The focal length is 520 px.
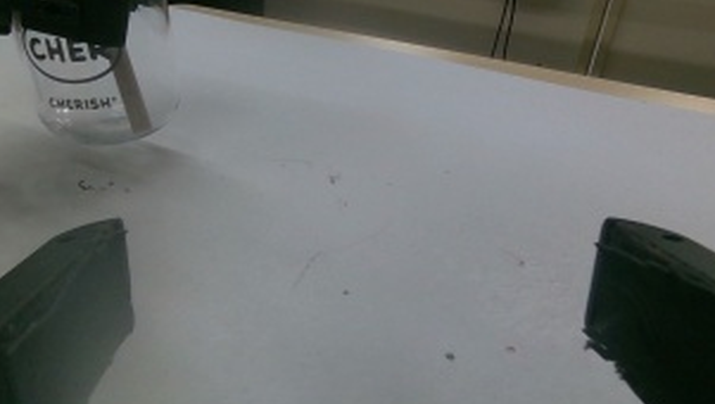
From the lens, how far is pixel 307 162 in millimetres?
289

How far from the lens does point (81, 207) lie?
240 mm

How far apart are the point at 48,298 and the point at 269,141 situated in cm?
24.9

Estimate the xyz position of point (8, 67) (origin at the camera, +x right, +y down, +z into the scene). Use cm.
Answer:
(-29.1, -11.2, 40.5)

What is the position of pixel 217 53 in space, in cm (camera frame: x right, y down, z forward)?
(-12.4, -13.1, 44.8)

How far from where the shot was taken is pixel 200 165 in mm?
281

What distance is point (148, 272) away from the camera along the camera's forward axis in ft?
0.68

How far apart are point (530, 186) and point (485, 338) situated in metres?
0.12

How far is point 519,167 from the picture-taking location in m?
0.30

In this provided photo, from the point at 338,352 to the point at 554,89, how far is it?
11.97 inches

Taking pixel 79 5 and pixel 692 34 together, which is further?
pixel 692 34

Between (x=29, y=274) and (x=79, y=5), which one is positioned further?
(x=79, y=5)

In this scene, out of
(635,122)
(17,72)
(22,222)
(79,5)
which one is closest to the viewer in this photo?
(79,5)

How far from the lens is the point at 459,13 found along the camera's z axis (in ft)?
4.88

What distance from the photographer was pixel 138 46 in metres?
0.23

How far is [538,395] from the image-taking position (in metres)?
0.17

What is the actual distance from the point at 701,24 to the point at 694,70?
10.5 cm

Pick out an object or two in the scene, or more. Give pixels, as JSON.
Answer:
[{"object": "clear glass jar", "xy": [96, 77]}]
